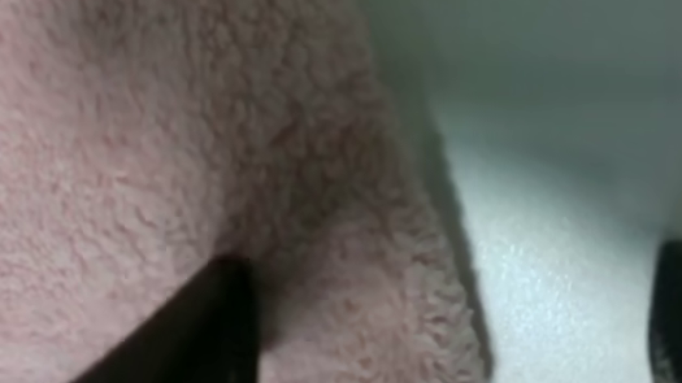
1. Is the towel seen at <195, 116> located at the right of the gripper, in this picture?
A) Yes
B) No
B
